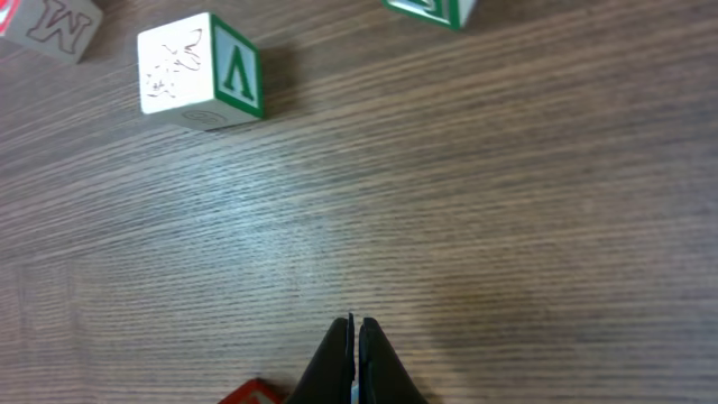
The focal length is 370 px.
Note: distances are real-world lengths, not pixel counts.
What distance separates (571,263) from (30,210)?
9.61 inches

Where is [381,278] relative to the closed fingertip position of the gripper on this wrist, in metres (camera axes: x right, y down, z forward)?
(0.009, -0.007, 0.033)

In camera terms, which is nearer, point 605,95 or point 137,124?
point 605,95

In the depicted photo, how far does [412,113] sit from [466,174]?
28 millimetres

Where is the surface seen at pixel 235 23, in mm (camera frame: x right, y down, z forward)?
(-50, -74, 150)

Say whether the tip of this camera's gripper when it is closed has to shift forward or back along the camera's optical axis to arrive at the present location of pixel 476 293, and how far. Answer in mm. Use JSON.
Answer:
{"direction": "forward", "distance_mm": 24}

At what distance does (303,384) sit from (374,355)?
1.6 centimetres

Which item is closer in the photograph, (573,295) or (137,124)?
(573,295)

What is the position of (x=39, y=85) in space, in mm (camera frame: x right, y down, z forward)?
(-163, -59, 186)

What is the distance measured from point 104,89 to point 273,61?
0.299 ft

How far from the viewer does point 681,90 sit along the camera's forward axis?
10.3 cm

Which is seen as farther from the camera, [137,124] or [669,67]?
[137,124]

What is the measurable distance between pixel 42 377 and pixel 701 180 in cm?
27.9

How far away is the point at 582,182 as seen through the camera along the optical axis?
0.362 ft

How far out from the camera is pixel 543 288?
4.42 inches

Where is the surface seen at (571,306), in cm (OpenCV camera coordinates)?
(6.6, 3.2, 11.0)

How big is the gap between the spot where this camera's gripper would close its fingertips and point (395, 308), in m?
0.035

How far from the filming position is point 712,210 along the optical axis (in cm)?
10.0

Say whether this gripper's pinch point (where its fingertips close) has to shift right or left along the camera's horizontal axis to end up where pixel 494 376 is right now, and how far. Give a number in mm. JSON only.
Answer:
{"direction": "right", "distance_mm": 45}

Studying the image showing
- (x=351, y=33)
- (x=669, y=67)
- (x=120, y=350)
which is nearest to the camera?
(x=669, y=67)

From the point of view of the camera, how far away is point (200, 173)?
15.3 cm

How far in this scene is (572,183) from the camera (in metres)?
0.111

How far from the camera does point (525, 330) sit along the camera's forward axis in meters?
0.114

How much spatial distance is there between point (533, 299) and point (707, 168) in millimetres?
60

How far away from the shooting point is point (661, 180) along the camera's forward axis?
104 millimetres

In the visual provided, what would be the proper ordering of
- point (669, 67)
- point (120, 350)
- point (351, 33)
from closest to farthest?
point (669, 67)
point (351, 33)
point (120, 350)

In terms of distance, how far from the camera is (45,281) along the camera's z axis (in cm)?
18.0
